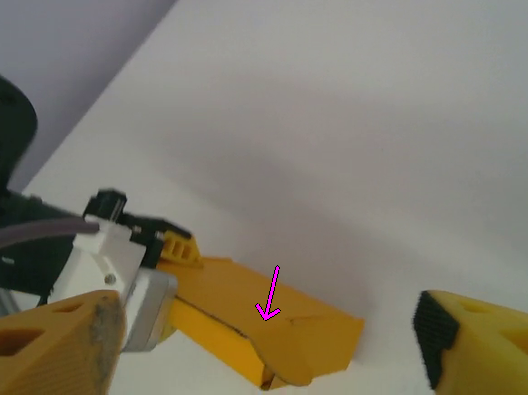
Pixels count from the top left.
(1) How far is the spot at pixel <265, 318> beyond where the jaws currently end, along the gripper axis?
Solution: 8.3 centimetres
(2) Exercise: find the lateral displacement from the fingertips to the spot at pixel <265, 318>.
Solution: left: 0.2 centimetres
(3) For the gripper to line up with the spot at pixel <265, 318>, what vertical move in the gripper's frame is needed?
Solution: down: 9.5 centimetres
